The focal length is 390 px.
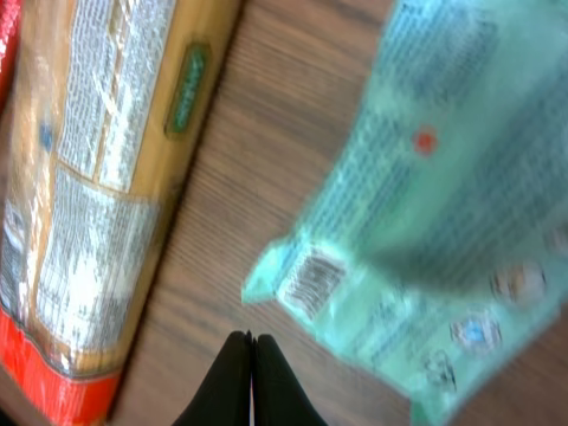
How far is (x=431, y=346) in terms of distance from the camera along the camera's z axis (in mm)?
119

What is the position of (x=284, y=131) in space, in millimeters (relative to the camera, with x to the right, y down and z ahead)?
(0, -29, 137)

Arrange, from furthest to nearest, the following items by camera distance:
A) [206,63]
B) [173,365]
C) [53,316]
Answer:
[173,365]
[53,316]
[206,63]

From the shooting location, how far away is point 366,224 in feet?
0.370

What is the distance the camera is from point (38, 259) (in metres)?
0.159

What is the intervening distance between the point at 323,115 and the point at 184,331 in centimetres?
11.9

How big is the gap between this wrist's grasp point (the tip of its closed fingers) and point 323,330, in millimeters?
46

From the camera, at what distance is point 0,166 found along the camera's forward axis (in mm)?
204

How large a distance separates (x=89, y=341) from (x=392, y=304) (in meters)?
0.130

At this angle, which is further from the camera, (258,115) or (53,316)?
(53,316)

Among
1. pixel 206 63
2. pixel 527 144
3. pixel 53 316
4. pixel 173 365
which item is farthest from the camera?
pixel 173 365

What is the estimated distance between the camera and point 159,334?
18.6 cm

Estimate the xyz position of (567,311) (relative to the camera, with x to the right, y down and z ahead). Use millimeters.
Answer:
(83, 29, 118)

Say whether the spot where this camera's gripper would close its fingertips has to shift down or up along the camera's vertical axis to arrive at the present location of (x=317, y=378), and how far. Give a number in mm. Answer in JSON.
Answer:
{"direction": "down", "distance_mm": 33}

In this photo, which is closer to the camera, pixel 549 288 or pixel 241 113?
pixel 549 288

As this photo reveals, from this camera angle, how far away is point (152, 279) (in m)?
0.179

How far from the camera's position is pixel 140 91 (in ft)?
0.391

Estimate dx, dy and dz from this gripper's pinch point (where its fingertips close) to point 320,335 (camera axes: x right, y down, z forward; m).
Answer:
(0.020, 0.009, 0.042)

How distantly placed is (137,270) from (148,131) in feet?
0.201

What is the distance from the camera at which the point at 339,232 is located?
0.116m

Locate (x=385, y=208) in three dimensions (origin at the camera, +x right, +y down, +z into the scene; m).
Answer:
(0.028, -0.001, 0.110)

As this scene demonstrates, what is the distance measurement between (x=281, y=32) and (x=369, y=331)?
10.3 centimetres

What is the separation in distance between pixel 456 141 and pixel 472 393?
0.090m

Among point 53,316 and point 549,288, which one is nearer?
point 549,288

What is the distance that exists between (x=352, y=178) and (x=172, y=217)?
8.4 centimetres

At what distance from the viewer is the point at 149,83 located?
4.66 inches

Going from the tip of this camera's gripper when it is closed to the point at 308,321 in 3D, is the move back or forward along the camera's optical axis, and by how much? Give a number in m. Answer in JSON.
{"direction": "forward", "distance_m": 0.041}
